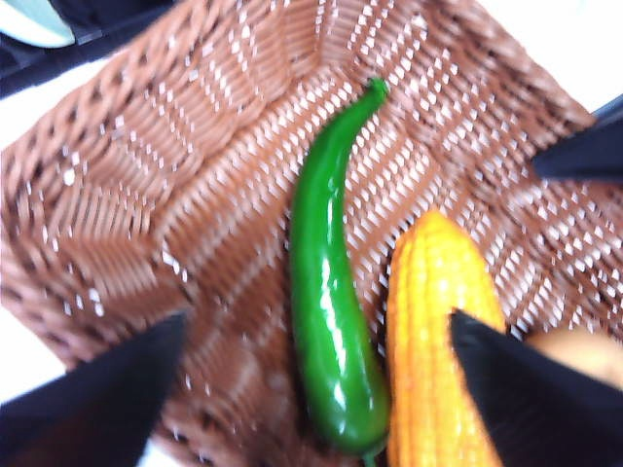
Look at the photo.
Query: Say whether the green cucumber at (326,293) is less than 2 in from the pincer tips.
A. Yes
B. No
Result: B.
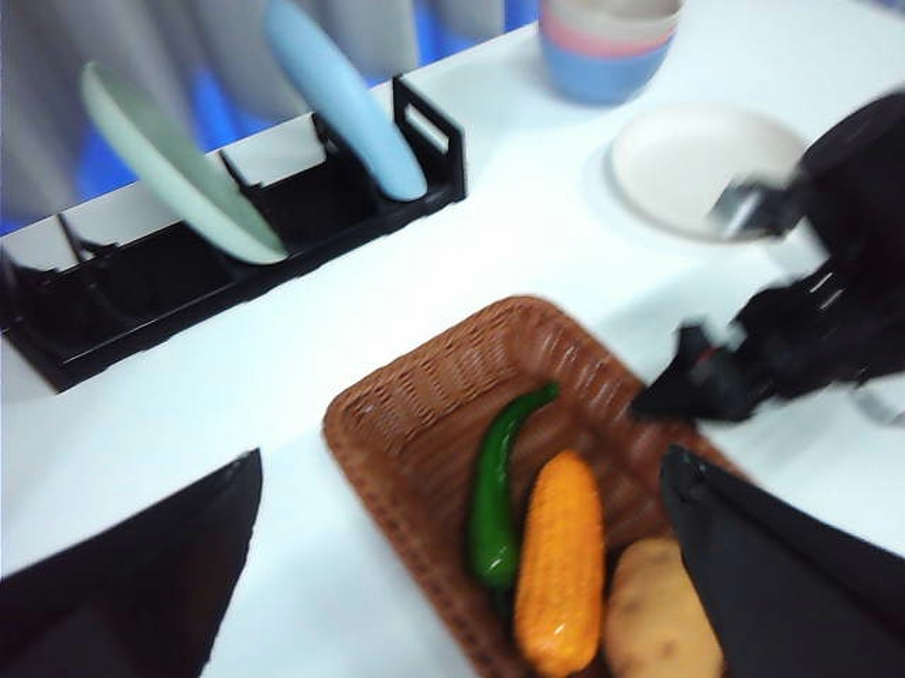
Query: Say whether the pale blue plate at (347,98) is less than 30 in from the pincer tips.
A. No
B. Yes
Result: B.
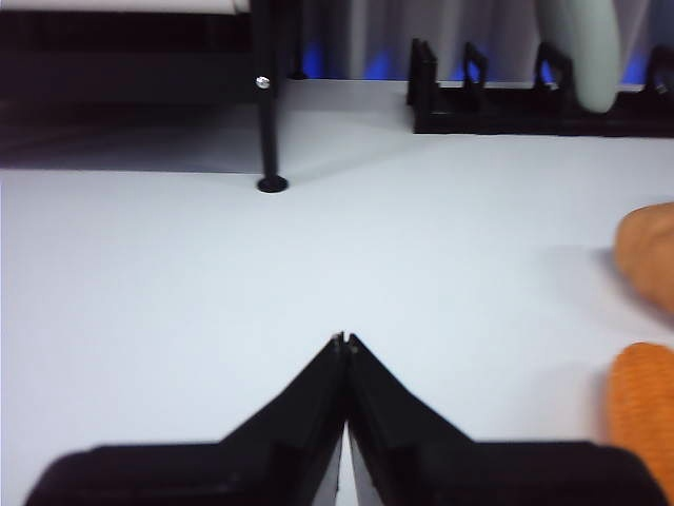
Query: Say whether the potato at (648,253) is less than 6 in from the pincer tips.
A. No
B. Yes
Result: A.
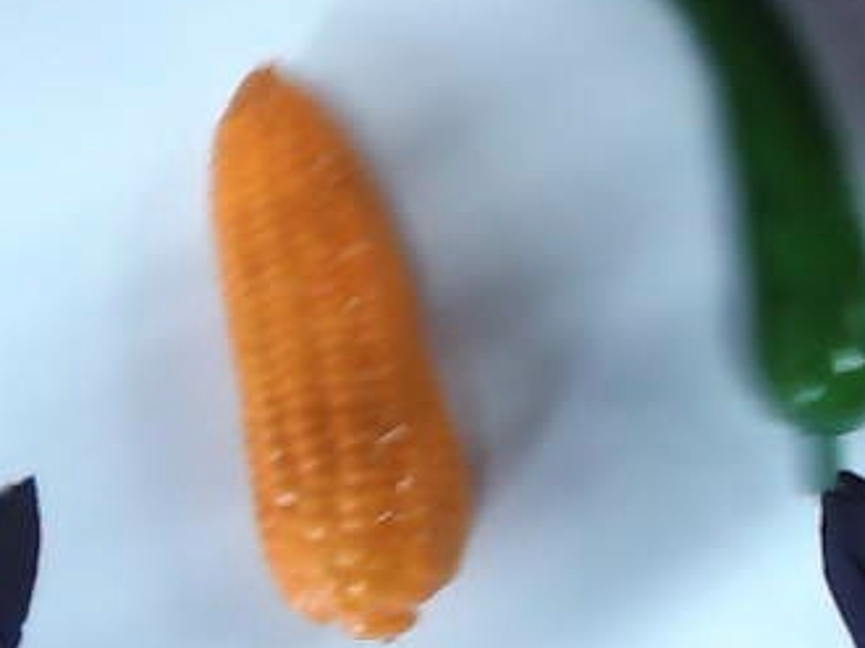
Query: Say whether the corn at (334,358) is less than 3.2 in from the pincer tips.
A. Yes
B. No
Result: B.
